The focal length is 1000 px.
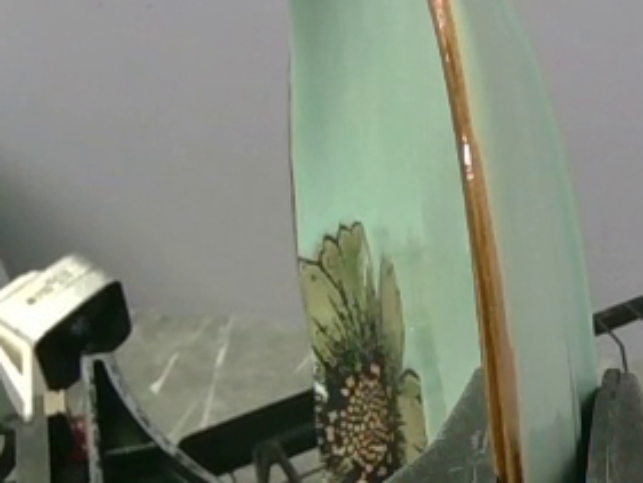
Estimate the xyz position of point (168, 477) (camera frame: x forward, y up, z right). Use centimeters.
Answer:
(36.4, -8.1, -5.0)

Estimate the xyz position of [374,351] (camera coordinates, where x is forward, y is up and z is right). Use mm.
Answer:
(250, -27, 14)

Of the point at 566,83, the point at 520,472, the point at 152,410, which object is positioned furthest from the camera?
the point at 152,410

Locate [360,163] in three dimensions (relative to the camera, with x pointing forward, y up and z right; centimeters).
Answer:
(24.1, 1.8, 1.0)

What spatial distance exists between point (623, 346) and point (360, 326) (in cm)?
56.2

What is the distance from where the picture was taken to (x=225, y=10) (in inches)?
30.16

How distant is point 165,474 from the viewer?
36.4cm

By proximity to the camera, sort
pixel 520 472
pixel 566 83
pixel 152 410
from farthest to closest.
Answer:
pixel 152 410
pixel 566 83
pixel 520 472

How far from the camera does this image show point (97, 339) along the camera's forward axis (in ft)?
1.36

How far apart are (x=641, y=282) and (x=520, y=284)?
2.401 feet

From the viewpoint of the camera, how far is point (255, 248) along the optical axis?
889mm

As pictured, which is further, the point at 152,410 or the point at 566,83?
the point at 152,410

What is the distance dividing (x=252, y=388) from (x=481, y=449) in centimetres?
77.0

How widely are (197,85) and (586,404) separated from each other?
0.72 m

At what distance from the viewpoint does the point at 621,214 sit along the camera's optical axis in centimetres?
76.7

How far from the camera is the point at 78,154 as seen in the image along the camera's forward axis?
88.2cm

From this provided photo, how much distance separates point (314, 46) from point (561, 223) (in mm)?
126

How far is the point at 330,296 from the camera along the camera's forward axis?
269mm

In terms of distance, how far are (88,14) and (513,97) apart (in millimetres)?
719

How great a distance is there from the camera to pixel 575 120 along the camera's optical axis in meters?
0.73

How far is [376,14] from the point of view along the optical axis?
211 mm

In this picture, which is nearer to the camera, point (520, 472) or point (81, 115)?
point (520, 472)
